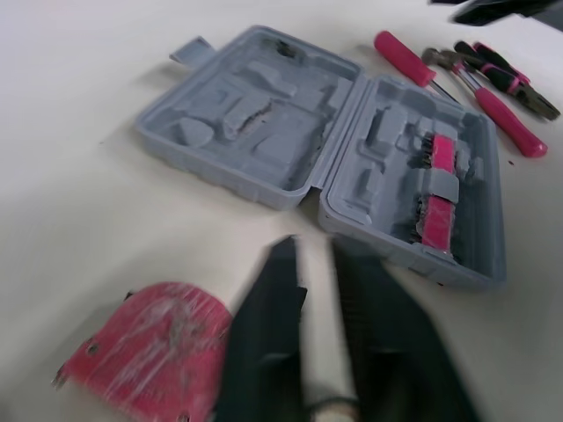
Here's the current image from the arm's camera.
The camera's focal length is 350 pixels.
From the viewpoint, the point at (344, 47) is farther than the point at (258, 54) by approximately 5.9 centimeters.
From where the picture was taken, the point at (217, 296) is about 17.1 centimeters away.
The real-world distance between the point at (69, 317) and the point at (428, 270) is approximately 18.6 centimeters.
